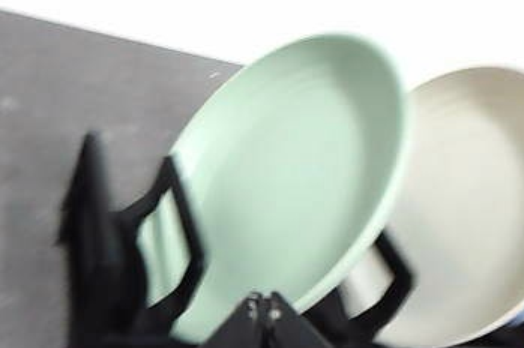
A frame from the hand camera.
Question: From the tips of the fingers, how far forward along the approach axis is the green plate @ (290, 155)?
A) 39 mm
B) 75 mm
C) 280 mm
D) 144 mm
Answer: C

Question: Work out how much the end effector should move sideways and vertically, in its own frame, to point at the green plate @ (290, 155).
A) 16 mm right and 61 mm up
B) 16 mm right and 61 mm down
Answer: B

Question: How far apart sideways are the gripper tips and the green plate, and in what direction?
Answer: 16 mm right

